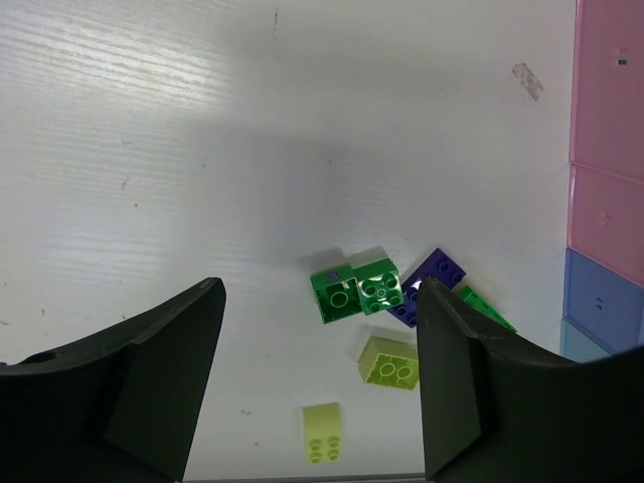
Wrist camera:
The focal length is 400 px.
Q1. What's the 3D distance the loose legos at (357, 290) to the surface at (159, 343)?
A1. 200 millimeters or so.

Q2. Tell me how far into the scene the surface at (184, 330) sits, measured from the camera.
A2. It's about 112 millimeters away.

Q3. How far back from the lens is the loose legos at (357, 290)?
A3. About 285 millimeters from the camera.

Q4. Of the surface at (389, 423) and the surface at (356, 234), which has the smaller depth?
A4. Should be the surface at (356, 234).

